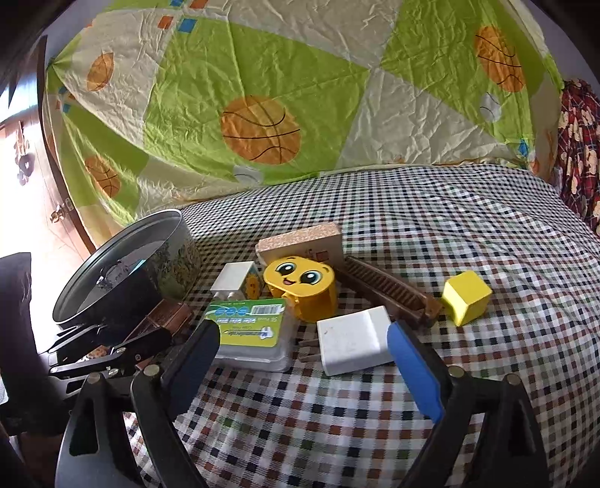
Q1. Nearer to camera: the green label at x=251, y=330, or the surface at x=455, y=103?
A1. The green label at x=251, y=330 is nearer.

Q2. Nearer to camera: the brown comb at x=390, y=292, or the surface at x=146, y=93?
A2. The brown comb at x=390, y=292 is nearer.

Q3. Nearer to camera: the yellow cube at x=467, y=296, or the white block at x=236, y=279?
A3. The yellow cube is nearer.

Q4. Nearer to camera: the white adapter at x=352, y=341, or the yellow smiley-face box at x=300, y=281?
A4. The white adapter is nearer.

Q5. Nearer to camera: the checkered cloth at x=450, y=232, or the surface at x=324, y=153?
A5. The checkered cloth at x=450, y=232 is nearer.

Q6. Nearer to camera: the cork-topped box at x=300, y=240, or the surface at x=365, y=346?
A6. The surface at x=365, y=346 is nearer.

